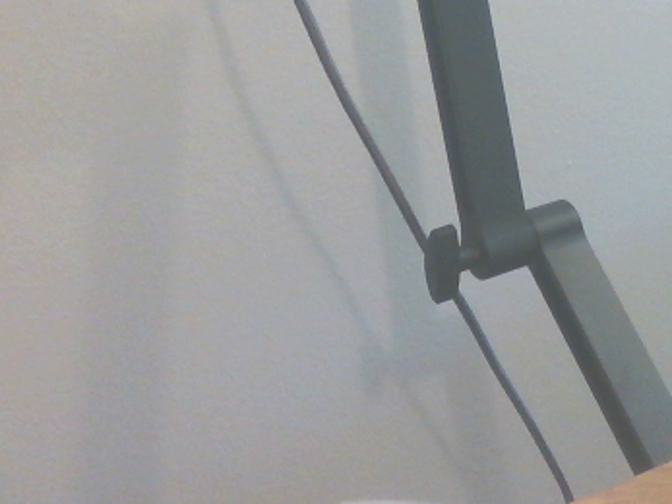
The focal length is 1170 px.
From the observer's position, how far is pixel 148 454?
0.729m

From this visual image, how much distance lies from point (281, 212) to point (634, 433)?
0.872 ft

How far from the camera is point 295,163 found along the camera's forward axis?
700 millimetres

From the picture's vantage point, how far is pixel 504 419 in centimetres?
83.9

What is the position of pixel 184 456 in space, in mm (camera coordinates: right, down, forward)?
(-93, 127, 741)

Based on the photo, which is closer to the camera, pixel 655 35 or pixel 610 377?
pixel 610 377

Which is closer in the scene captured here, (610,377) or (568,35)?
(610,377)

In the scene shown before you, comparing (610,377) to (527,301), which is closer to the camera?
(610,377)

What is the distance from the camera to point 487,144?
0.551 m

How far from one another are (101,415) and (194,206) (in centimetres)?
13.7

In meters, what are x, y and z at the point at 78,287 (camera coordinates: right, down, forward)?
(-0.143, 0.020, 0.672)

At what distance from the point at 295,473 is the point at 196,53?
289 mm

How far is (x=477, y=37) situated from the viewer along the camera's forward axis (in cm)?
53.4

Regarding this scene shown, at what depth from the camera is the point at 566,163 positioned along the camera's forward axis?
775mm

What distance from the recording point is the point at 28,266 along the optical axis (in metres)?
0.657

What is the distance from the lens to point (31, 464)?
70.0 centimetres

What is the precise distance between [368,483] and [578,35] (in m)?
0.333

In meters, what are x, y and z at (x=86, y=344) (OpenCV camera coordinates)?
(-0.141, 0.052, 0.686)

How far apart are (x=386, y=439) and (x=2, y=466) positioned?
0.811 ft

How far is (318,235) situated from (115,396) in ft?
0.500

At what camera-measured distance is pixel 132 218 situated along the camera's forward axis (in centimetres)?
67.1
